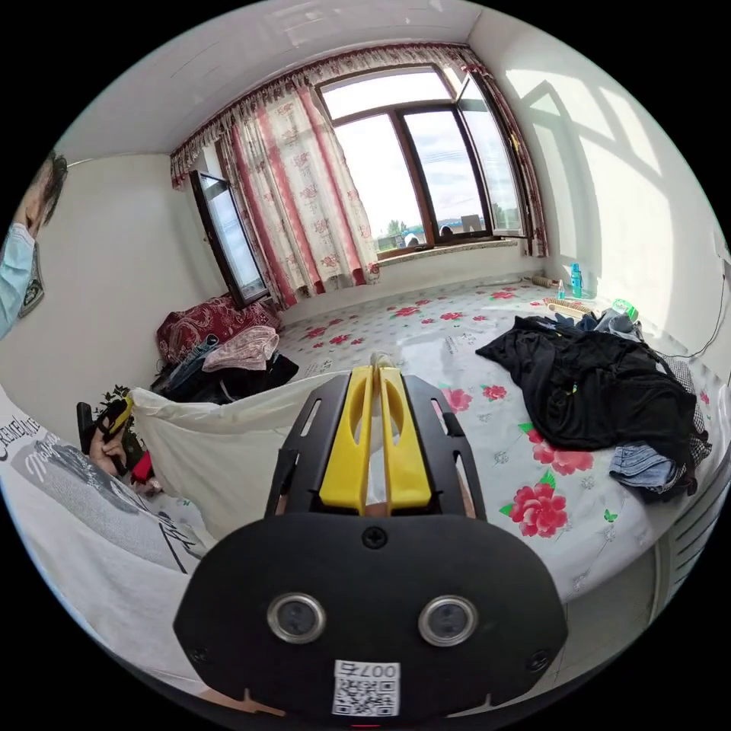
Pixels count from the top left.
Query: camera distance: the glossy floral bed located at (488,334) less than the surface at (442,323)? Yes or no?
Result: yes
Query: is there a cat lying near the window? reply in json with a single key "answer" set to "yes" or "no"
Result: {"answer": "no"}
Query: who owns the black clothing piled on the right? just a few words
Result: can't tell from the photo
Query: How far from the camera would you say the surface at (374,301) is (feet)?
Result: Somewhere near 6.7 ft.
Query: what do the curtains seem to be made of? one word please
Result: fabric
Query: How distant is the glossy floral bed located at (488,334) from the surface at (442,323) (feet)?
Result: That's roughly 1.1 ft.
